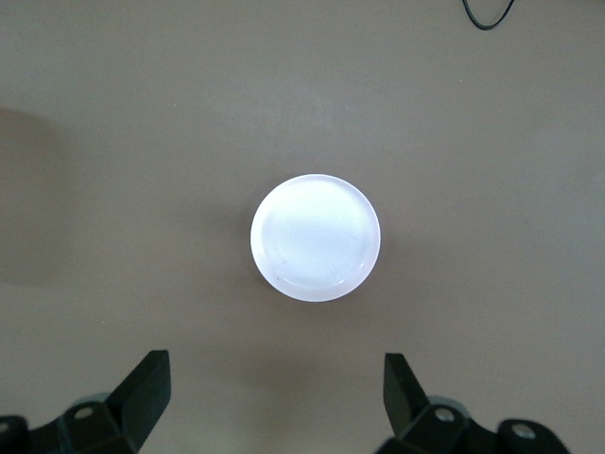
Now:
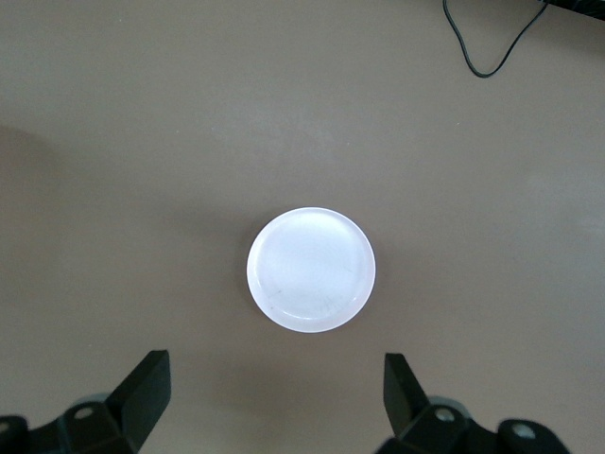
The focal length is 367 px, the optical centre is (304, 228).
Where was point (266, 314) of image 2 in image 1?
[272, 285]
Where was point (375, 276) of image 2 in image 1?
[381, 242]
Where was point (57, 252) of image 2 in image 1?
[64, 231]
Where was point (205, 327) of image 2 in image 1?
[213, 300]
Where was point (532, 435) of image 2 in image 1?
on the gripper
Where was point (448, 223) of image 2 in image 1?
[454, 185]
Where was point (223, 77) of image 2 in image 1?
[217, 46]
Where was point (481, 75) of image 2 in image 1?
[484, 27]
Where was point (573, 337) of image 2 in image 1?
[590, 298]
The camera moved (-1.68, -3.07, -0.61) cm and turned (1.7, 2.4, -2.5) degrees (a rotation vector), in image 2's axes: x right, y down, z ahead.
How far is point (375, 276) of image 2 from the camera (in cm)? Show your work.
In image 1: (381, 242)
Lens distortion: small
Without the rotation = (381, 242) rotated by (-1.7, -2.4, 2.5) degrees = (364, 256)
Shift in y = 256 − 276 = -20 px
Pixels from centre = 256 − 228 = 28 px
Depth = (focal length × move down − pixels from centre × move ahead) / shift = (367 × (-3.07) − 28 × (-0.61)) / (-20) = (-1126.69 − (-17.08)) / (-20) = -1109.61 / (-20) = 55.5 cm
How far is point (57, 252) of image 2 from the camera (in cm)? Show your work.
In image 1: (64, 231)
Lens distortion: small
Without the rotation = (64, 231) rotated by (-1.7, -2.4, 2.5) degrees = (41, 231)
Shift in y = 231 − 252 = -21 px
Pixels from centre = 231 − 228 = 3 px
Depth = (focal length × move down − pixels from centre × move ahead) / shift = (367 × (-3.07) − 3 × (-0.61)) / (-21) = (-1126.69 − (-1.83)) / (-21) = -1124.86 / (-21) = 53.6 cm
